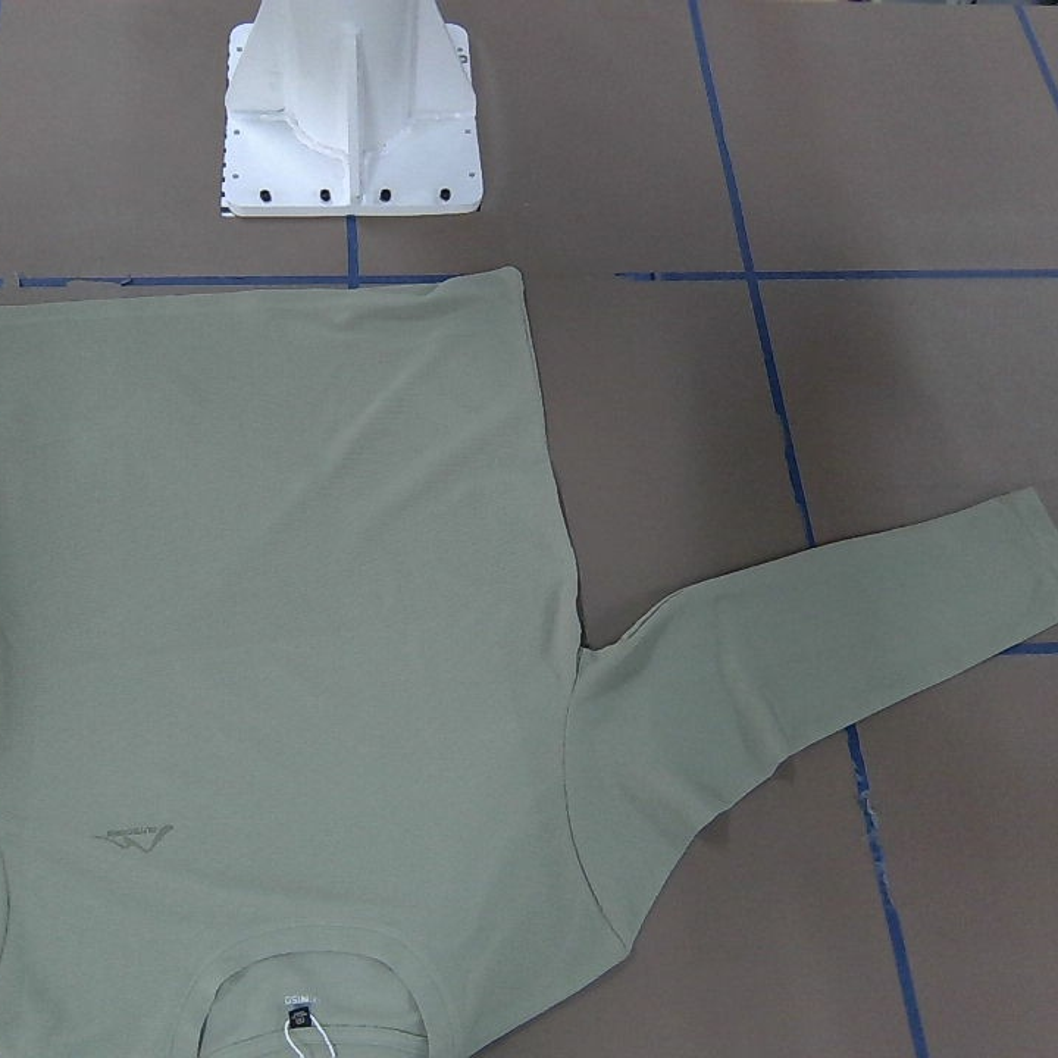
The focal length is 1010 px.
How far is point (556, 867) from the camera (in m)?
0.775
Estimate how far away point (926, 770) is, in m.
0.818
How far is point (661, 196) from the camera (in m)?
1.064
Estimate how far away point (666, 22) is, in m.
1.182
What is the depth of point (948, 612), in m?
0.878
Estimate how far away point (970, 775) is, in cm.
81.8
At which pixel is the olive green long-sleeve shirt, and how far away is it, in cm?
(288, 701), 81.6 cm
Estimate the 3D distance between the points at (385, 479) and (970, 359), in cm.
59.1
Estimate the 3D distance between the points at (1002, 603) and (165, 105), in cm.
95.8
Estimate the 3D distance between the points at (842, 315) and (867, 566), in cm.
27.7
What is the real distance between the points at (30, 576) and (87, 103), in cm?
54.6
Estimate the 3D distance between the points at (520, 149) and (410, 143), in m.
0.118
